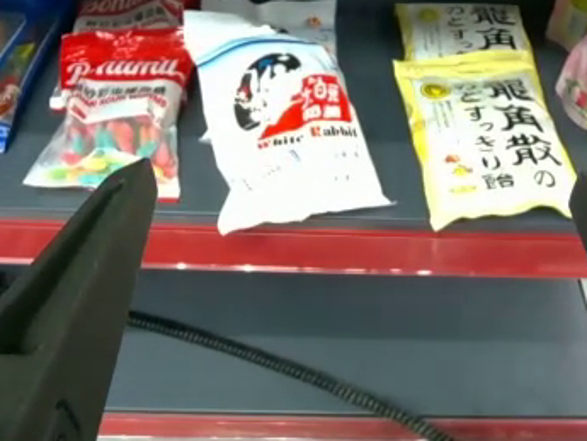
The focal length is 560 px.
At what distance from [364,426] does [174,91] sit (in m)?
0.418

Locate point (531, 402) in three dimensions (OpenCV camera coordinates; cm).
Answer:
(27.0, 20.6, 62.3)

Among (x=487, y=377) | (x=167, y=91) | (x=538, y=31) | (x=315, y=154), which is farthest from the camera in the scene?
(x=487, y=377)

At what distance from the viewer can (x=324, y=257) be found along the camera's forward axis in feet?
1.305

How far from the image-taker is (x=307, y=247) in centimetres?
39.5

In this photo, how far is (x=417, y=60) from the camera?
18.48 inches

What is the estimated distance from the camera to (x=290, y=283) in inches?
29.13

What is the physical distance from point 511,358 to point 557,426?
86mm

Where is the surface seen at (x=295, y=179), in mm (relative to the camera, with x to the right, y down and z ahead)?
(2, -27, 378)

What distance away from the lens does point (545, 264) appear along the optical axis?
1.293ft

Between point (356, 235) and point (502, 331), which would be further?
point (502, 331)

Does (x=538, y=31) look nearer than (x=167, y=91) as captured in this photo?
No

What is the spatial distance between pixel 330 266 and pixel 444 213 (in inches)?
3.46

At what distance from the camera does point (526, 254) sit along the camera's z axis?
389mm

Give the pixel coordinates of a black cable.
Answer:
(295, 375)

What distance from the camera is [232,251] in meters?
0.399

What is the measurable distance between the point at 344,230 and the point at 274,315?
1.131 feet

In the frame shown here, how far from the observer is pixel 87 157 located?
41.6 cm
